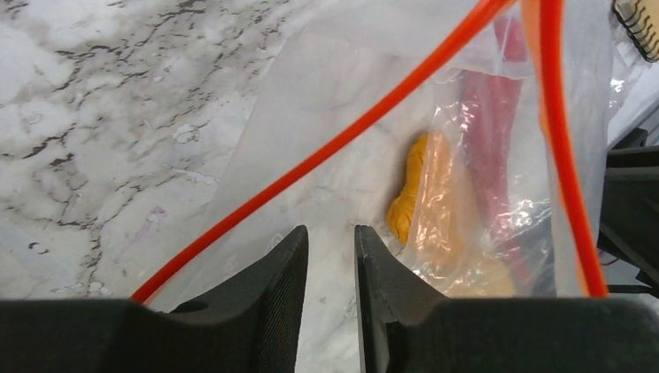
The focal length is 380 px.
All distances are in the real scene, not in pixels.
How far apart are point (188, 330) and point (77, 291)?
13.0cm

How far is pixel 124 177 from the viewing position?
0.139 metres

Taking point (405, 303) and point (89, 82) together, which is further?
point (89, 82)

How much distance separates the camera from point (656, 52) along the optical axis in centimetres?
30.0

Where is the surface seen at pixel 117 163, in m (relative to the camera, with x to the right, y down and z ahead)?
(-0.073, -0.008, 0.136)

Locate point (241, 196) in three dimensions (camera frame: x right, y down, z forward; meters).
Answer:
(-0.037, 0.004, 0.166)

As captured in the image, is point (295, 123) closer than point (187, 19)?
No

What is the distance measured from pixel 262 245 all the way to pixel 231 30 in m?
0.095

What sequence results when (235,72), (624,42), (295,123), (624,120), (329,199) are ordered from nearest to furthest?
(235,72) → (295,123) → (329,199) → (624,42) → (624,120)

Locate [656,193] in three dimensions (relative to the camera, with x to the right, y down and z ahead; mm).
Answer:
(145, 3, 160)

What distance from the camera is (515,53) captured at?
22.2cm

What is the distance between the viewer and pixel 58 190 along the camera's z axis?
130 mm

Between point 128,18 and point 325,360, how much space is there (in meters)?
0.212

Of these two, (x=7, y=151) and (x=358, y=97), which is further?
(x=358, y=97)

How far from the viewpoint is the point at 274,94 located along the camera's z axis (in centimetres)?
15.6

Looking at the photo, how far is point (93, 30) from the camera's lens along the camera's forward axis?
0.118m

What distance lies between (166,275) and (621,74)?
368 mm

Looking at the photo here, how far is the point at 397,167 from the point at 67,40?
0.496 feet

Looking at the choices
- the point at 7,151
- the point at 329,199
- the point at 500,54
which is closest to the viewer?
the point at 7,151

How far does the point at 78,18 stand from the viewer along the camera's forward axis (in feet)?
0.376

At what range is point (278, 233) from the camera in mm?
185

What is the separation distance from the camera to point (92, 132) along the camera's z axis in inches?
5.04

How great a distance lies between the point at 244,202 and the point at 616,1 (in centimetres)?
29.2
